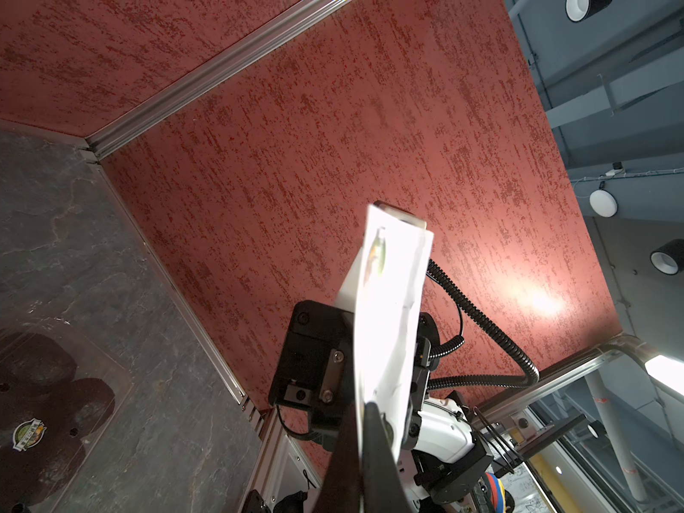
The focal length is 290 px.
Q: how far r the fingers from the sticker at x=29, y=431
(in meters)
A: 0.355 m
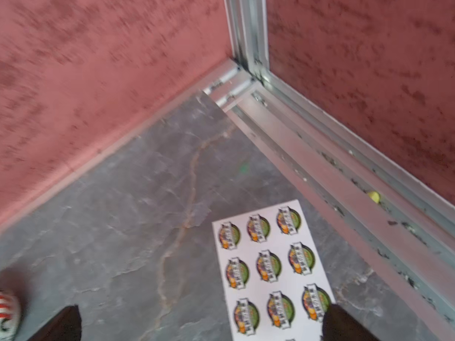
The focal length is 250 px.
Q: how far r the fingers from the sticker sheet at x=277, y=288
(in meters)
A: 0.116 m
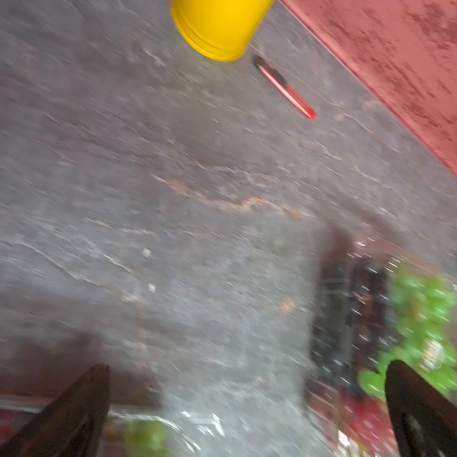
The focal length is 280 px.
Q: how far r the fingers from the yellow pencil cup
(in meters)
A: 0.286 m
